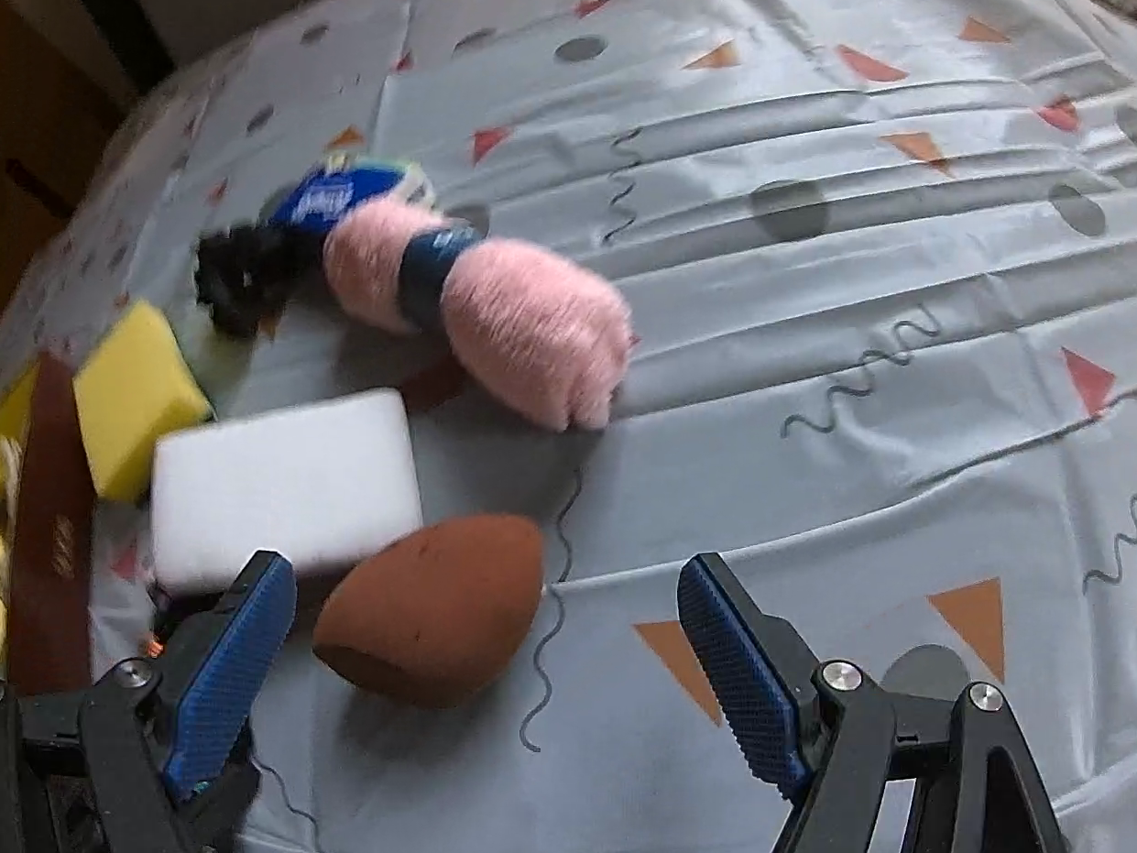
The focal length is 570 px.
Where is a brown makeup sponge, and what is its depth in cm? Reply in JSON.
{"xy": [431, 617], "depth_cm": 12.6}
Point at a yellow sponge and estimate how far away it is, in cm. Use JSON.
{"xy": [135, 388], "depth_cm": 24.0}
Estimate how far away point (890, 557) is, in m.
0.121
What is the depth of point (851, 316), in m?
0.154
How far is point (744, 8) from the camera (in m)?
0.232
